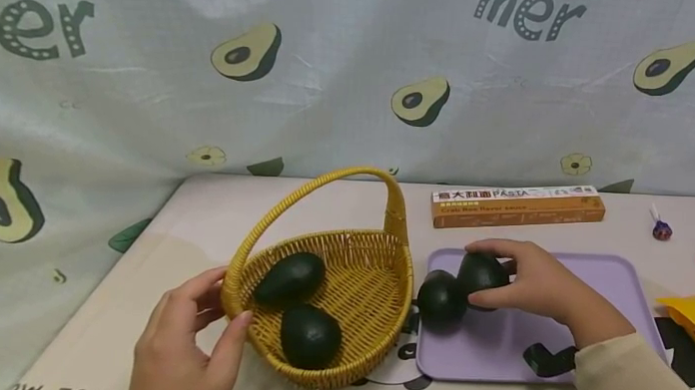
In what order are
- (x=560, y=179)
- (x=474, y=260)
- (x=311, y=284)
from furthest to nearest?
(x=560, y=179)
(x=311, y=284)
(x=474, y=260)

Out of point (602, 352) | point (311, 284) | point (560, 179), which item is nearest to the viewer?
point (602, 352)

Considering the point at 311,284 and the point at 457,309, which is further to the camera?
the point at 311,284

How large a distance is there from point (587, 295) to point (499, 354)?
15.3 cm

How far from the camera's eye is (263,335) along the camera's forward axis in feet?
2.023

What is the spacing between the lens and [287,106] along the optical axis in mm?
743

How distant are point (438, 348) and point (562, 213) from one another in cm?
31.3

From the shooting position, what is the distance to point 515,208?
713mm

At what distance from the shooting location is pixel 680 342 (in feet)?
1.704

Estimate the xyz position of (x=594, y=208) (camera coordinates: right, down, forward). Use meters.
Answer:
(0.384, 0.026, 0.694)

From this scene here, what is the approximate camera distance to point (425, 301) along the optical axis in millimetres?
583

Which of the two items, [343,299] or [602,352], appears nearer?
[602,352]

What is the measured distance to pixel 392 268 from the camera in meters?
0.676

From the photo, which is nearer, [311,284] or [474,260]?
[474,260]

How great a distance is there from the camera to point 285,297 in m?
0.631

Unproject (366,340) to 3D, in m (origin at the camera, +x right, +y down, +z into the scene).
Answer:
(0.024, 0.195, 0.594)

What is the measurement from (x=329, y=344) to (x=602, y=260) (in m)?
0.409

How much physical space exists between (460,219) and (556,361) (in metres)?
0.299

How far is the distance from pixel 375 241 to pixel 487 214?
179 millimetres

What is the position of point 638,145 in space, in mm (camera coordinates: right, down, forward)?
(473, -91, 703)

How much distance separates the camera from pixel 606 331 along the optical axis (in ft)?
1.447

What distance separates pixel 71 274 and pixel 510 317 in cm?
54.4

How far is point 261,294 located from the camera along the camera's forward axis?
0.634 metres
